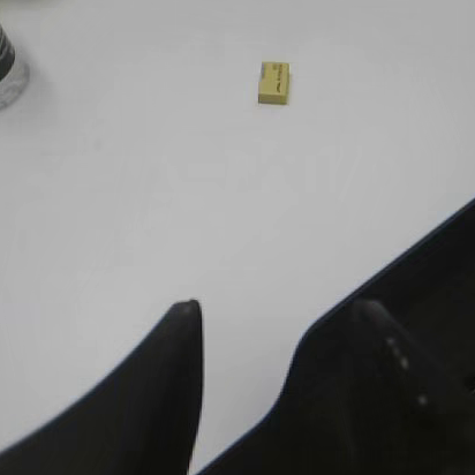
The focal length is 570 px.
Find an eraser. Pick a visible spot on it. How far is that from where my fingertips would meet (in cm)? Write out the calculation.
Where the fingertips would meet: at (272, 340), depth ≈ 12.0 cm
Eraser: at (276, 73), depth ≈ 42.2 cm
Ahead = object depth - fingertip depth = 42.2 - 12.0 = 30.2 cm
Right of the fingertips ≈ 0.8 cm
Down from the fingertips ≈ -12.0 cm
Total distance = √(ahead² + right² + down²) = √(30.2² + 0.8² + (-12.0)²) = 32.5 cm
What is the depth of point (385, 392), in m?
0.09
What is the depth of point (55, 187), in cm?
39.0
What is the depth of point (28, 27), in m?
0.47
